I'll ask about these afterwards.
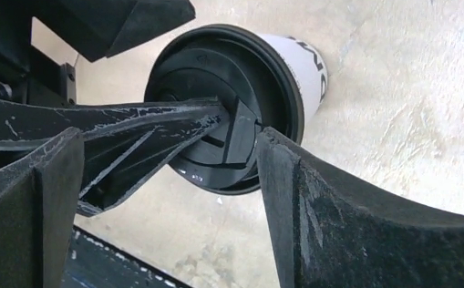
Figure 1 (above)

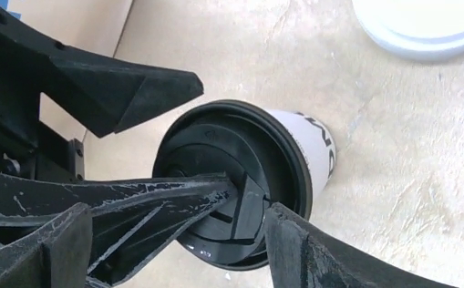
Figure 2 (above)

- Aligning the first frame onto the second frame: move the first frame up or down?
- Down
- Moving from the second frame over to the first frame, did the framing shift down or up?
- Down
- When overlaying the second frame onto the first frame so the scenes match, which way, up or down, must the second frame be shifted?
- Up
